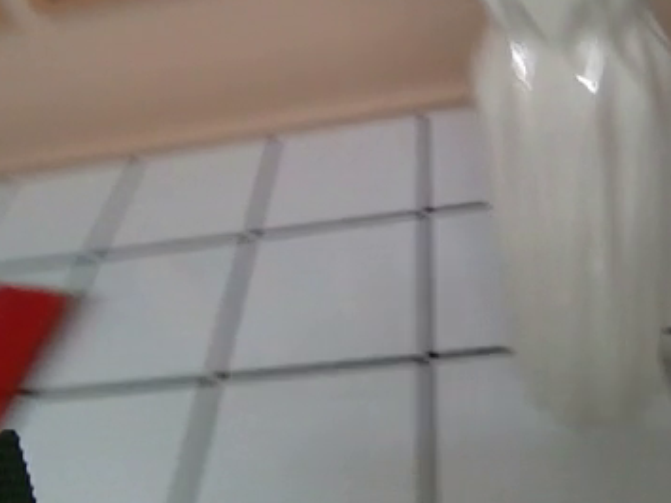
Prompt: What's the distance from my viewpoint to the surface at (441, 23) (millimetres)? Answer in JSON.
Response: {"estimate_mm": 467}

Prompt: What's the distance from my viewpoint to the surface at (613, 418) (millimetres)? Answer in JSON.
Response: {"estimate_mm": 284}

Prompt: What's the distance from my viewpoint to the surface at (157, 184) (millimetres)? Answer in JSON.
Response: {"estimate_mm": 491}

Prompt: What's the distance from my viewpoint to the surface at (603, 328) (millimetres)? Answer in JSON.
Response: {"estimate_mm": 248}

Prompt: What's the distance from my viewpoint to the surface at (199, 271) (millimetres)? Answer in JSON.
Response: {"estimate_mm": 417}

